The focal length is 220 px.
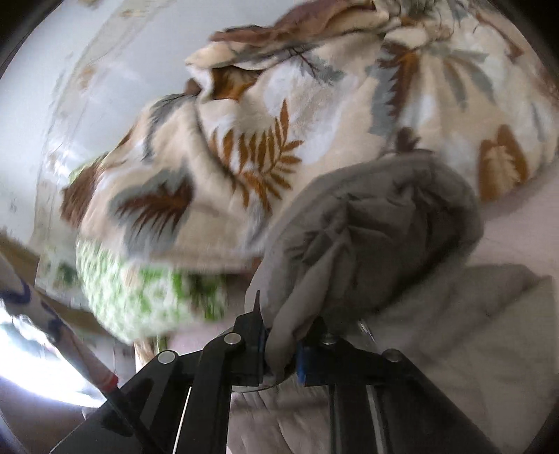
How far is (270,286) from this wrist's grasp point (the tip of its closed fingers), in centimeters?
4.2

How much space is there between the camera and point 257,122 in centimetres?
21.6

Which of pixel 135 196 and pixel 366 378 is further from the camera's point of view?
pixel 135 196

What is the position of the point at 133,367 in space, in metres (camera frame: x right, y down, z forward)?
(-0.695, 0.612, 0.734)

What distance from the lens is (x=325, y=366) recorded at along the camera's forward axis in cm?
6.3

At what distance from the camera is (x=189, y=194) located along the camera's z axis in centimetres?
23.0

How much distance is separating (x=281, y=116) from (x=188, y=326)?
29.8 cm

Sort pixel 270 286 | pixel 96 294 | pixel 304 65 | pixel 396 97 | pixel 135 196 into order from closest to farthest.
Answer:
pixel 270 286 < pixel 396 97 < pixel 304 65 < pixel 135 196 < pixel 96 294

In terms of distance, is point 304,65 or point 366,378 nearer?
point 366,378

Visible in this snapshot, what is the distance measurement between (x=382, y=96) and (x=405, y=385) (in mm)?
235

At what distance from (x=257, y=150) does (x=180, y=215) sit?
0.363 ft

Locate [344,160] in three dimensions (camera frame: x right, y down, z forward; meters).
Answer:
(0.070, -0.083, 0.202)

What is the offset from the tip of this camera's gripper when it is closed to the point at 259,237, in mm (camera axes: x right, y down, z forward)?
(-20, -41, 104)

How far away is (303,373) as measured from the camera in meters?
0.06

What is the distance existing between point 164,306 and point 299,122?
0.924 feet

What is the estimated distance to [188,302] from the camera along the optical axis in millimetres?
242

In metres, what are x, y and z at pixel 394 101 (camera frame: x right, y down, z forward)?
(0.119, -0.141, 0.159)

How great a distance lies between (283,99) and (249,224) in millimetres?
150

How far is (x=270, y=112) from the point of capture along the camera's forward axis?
21.6 cm

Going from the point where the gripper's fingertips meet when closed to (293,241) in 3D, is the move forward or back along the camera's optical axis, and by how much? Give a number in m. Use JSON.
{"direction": "back", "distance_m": 0.036}

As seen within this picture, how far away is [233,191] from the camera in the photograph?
0.22 metres

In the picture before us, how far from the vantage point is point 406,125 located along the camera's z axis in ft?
0.55

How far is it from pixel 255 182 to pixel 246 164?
2.2cm

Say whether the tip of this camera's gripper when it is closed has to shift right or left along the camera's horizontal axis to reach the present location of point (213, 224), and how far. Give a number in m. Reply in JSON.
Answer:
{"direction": "left", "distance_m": 0.069}

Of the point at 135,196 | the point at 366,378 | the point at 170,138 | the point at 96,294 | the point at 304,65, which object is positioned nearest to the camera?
the point at 366,378

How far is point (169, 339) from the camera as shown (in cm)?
45.2

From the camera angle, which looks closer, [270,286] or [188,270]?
[270,286]
